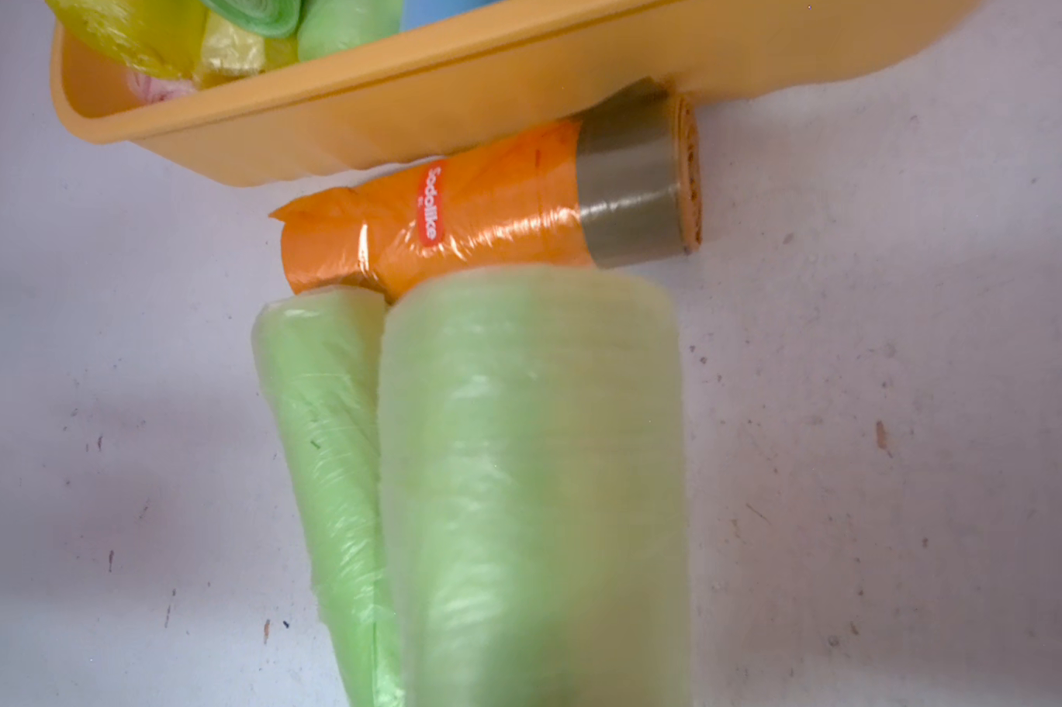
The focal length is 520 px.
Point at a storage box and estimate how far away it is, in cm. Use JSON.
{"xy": [731, 26], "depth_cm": 12.9}
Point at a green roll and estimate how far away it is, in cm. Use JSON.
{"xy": [316, 336], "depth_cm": 17.2}
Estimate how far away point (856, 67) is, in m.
0.153
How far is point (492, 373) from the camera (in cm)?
7.3
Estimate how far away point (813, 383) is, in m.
0.157
